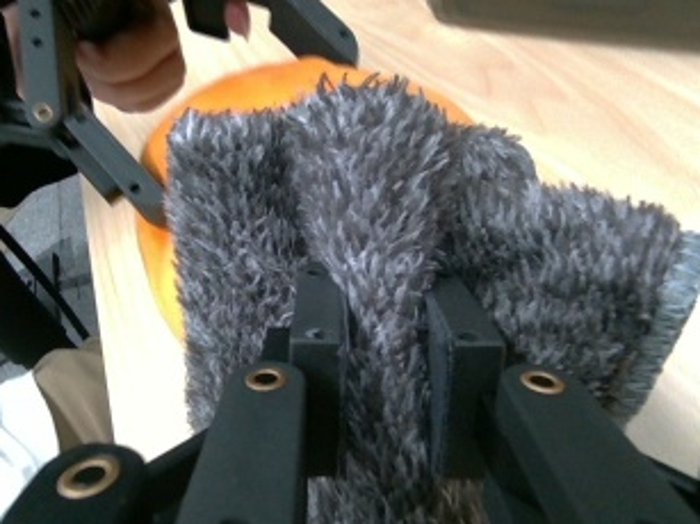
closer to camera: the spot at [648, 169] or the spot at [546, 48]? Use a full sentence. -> Comparing the spot at [648, 169] with the spot at [546, 48], the nearer to the camera is the spot at [648, 169].
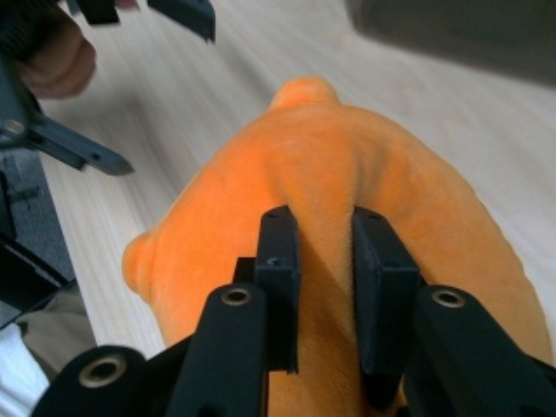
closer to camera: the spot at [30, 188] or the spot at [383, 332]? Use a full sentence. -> Comparing the spot at [30, 188] with the spot at [383, 332], the nearer to the camera is the spot at [383, 332].
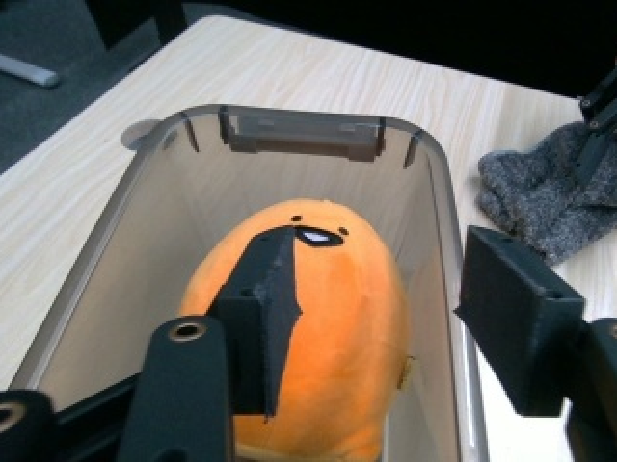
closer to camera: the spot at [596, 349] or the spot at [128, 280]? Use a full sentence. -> Comparing the spot at [596, 349] with the spot at [128, 280], the nearer to the camera is the spot at [596, 349].
